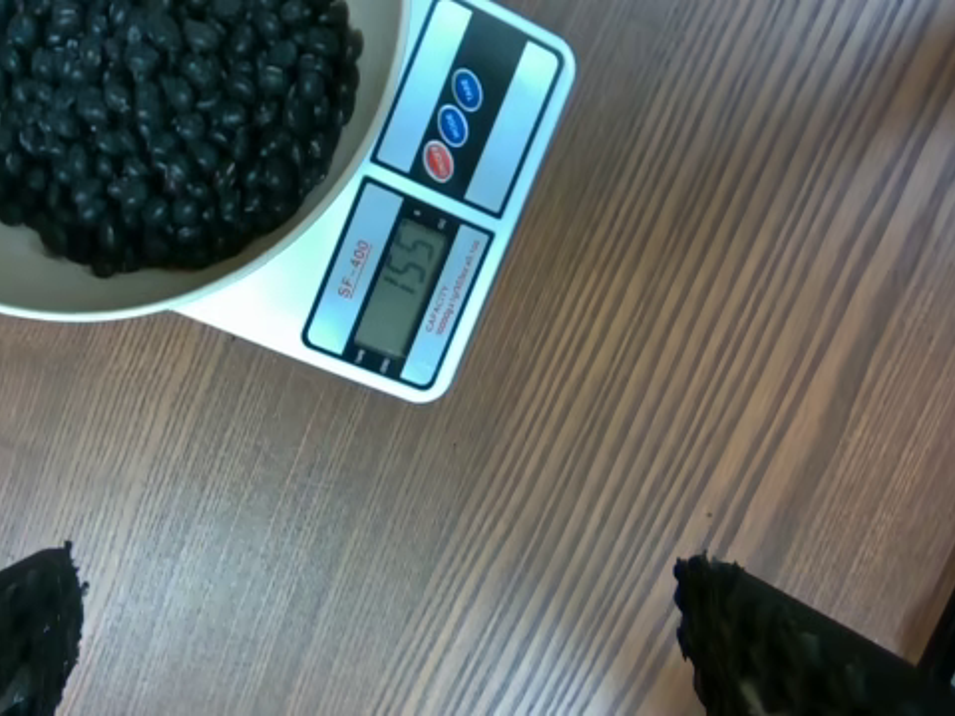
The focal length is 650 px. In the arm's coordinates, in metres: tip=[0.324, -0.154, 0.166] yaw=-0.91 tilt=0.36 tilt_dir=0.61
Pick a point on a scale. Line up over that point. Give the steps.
Scale: at (365, 301)
Going straight down, the gripper lands at: (385, 401)
Gap right in the picture ≈ -0.008 m
Gap up in the picture ≈ 0.042 m
Picture right, in the arm's axes = (cos(yaw), sin(yaw)) = (cos(-0.91), sin(-0.91)) = (0.614, -0.790)
Picture up, in the arm's axes = (-sin(yaw), cos(yaw)) = (0.790, 0.614)
Move = gap right · picture right + gap up · picture up = -0.008 · (0.614, -0.790) + 0.042 · (0.790, 0.614) = (0.028, 0.032) m
Goal = tip + move = (0.324, -0.154) + (0.028, 0.032) = (0.352, -0.122) m
Distance to move = √(0.028² + 0.032²) = 0.043 m
Lined up before moving (within 0.02 m)? 0.043 ≥ 0.02, so no
